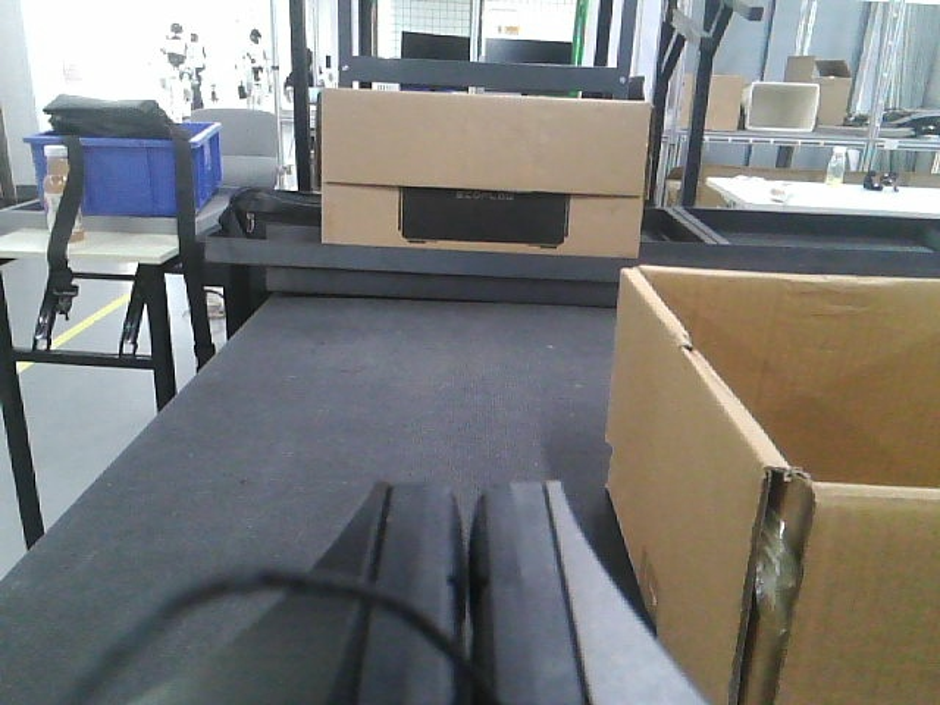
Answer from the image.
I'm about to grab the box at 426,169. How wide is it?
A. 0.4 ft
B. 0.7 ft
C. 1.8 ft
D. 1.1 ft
B

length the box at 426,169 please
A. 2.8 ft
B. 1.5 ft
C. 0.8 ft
B

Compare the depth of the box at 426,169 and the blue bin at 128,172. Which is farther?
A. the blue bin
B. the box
A

